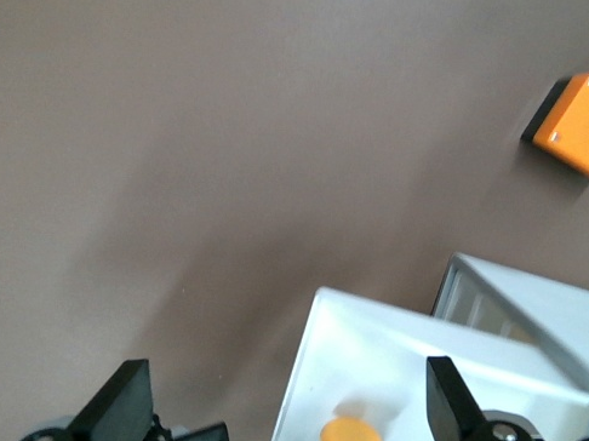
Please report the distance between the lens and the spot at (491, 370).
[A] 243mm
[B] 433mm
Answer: [A] 243mm
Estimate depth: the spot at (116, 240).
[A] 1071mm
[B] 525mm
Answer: [B] 525mm
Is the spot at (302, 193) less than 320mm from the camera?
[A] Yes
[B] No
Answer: [B] No
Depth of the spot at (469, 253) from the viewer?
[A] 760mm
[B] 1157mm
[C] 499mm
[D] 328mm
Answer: [C] 499mm
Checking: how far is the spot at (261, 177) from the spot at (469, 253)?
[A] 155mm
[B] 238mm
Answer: [B] 238mm
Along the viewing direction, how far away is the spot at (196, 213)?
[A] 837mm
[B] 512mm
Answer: [B] 512mm
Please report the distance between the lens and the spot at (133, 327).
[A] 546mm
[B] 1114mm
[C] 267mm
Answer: [A] 546mm
